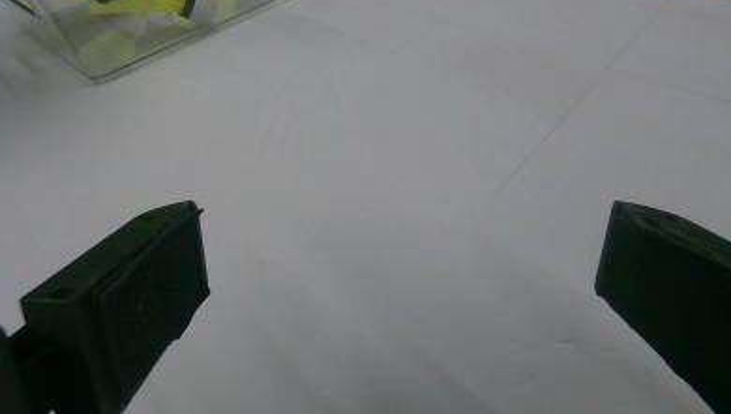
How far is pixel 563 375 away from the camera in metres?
0.129

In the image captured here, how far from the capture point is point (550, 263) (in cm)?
15.7

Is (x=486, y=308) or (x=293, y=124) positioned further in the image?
(x=293, y=124)

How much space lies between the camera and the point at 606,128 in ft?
0.684

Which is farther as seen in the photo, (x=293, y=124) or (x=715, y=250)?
(x=293, y=124)

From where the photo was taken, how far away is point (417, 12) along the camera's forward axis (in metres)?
0.314

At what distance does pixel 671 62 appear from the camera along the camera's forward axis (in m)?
0.246

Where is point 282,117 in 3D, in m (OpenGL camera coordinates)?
(-0.047, 0.051, -0.232)

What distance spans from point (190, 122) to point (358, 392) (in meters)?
0.179

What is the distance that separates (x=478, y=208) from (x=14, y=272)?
0.648 ft

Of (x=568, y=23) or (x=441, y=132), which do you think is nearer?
(x=441, y=132)

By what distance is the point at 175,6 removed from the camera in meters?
0.281

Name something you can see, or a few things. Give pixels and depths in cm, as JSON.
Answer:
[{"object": "box", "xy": [139, 36], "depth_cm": 27.7}, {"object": "plain worktop", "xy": [392, 120], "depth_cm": 22.3}]

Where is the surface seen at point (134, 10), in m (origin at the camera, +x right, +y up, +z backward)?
(-0.150, 0.128, -0.262)

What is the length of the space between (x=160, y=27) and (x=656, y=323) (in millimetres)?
323

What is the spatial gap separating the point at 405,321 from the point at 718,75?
0.241 metres

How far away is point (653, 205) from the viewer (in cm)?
17.4

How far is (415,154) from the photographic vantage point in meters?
0.204
